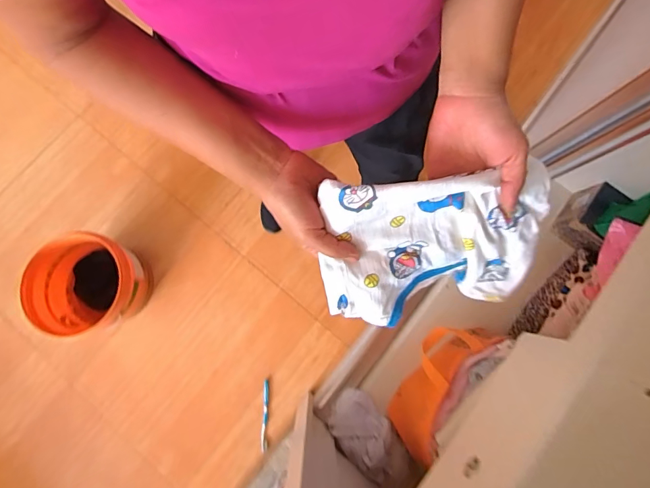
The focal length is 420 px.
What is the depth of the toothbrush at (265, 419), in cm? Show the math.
Edge pixels: (266, 377), (263, 453)
Actual size parallel to the image plane ~ 21.5 cm
Apparent size = sqrt((266 - 263)**2 + (453 - 377)**2) = 76 px
Distance = focal length * actual size / apparent size = 420 * 21.5 / 76 = 118.8 cm
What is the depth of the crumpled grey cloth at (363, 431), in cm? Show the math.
Edge pixels: (334, 402), (386, 474)
Actual size parallel to the image plane ~ 22.6 cm
Apparent size = sqrt((386 - 334)**2 + (474 - 402)**2) = 89 px
Distance = focal length * actual size / apparent size = 420 * 22.6 / 89 = 106.7 cm
